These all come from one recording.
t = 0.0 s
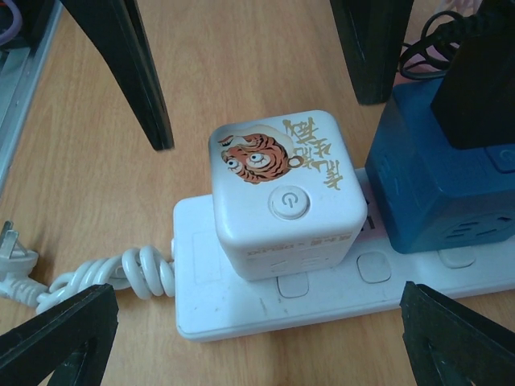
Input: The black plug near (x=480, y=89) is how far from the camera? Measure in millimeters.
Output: 102
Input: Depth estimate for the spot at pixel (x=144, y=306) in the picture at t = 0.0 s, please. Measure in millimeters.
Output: 190
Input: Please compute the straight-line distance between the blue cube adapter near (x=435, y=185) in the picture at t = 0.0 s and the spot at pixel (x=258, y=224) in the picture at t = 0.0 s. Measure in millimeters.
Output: 66
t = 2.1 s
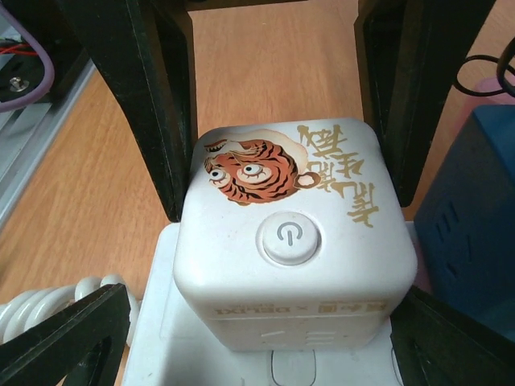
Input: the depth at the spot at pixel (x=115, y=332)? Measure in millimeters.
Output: 88
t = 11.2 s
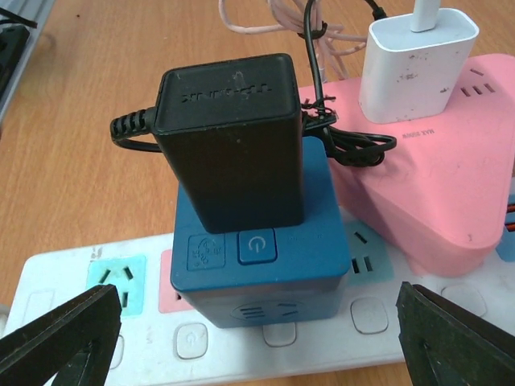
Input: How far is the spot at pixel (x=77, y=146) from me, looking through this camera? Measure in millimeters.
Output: 275
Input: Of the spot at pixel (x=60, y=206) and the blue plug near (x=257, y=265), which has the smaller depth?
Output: blue plug near (x=257, y=265)
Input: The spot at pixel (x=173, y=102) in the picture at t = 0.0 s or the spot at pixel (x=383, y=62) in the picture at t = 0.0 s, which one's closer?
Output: spot at pixel (x=383, y=62) in the picture at t = 0.0 s
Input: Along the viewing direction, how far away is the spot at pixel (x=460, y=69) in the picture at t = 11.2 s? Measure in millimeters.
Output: 141
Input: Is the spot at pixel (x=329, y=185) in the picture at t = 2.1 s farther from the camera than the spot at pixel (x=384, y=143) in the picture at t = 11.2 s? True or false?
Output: False.
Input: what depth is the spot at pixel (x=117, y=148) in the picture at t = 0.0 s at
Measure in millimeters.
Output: 253
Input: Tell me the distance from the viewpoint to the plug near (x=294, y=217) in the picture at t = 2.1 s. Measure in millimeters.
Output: 75
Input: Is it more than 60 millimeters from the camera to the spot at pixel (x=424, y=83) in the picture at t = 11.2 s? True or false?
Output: True.
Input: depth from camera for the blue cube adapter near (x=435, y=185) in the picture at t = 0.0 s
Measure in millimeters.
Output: 114
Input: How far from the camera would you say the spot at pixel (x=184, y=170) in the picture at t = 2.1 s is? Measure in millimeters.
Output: 89
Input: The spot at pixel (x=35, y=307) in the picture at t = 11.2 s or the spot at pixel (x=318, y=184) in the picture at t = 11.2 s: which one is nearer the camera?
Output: spot at pixel (x=318, y=184) in the picture at t = 11.2 s
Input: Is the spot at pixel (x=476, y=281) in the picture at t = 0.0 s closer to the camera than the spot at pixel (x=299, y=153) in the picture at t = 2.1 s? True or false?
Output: False.
